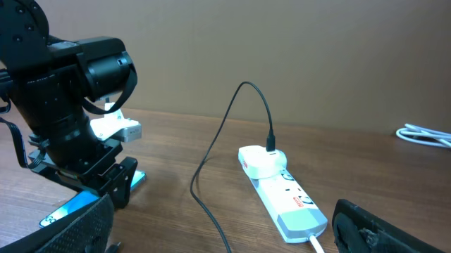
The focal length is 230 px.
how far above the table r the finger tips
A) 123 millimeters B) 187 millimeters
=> B
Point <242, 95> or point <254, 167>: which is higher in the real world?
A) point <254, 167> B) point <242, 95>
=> B
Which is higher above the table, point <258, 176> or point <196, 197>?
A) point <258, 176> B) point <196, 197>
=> A
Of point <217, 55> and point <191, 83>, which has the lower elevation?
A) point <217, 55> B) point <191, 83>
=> B
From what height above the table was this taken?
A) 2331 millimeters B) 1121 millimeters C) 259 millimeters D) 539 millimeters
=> C
